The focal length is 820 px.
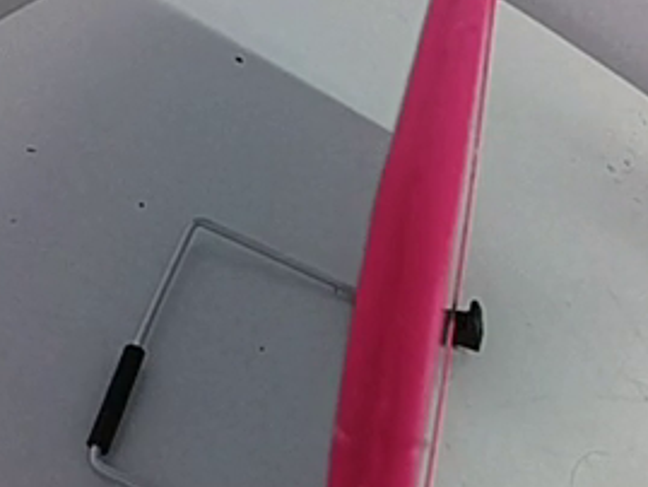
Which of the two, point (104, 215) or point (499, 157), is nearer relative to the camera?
point (104, 215)

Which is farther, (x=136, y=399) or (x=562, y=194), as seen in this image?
(x=562, y=194)

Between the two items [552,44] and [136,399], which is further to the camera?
[552,44]

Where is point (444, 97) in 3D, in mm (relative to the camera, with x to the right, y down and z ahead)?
(11, -14, 75)

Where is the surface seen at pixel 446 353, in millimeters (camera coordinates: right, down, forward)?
(68, 61, 447)

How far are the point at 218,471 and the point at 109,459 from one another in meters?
0.049

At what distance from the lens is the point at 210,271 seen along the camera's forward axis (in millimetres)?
431

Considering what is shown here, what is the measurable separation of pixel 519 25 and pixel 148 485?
55.6 centimetres

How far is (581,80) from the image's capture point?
2.292 feet

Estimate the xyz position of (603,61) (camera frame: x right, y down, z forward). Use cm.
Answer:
(27.5, -18.2, 76.8)

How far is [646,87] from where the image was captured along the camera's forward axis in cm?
75.9

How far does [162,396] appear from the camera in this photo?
1.227 ft

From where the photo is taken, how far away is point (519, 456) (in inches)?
16.45

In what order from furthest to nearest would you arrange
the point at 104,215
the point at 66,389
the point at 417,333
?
the point at 104,215
the point at 66,389
the point at 417,333

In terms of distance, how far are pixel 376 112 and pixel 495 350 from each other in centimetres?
19.6

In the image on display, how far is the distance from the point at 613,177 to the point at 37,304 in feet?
1.454

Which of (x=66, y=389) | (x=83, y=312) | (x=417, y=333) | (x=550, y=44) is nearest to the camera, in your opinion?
(x=417, y=333)

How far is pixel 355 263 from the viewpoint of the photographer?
46.8 cm

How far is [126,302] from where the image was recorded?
1.311ft

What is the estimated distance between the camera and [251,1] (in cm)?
60.4

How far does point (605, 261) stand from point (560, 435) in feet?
0.525

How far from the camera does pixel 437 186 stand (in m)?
0.073

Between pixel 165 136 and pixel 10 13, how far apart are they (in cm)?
15.3
